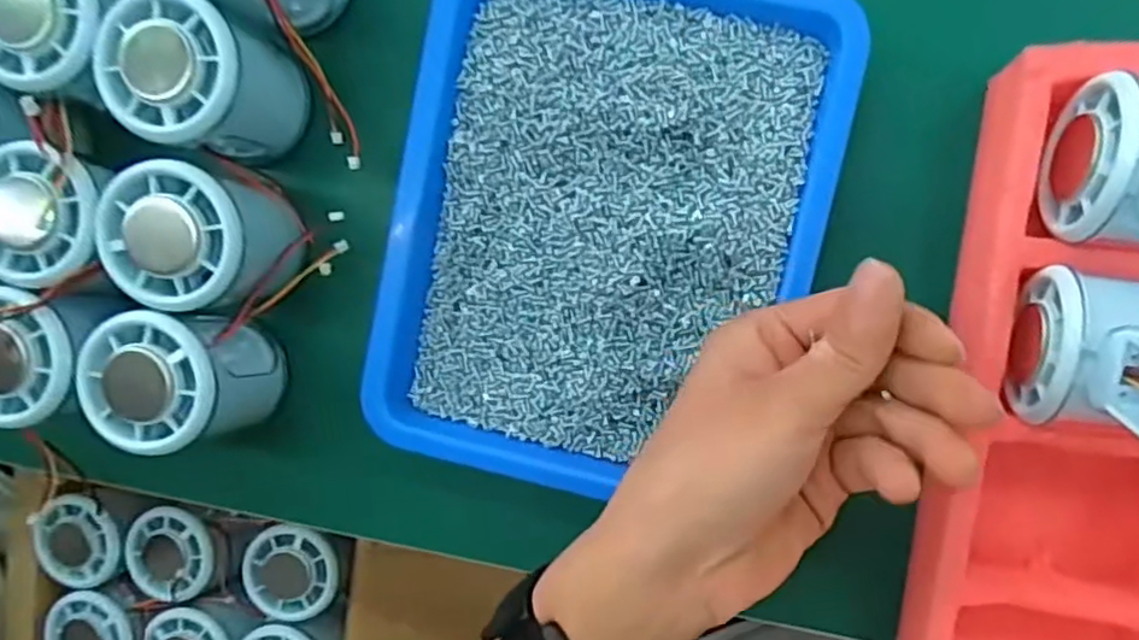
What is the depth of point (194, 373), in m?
0.293
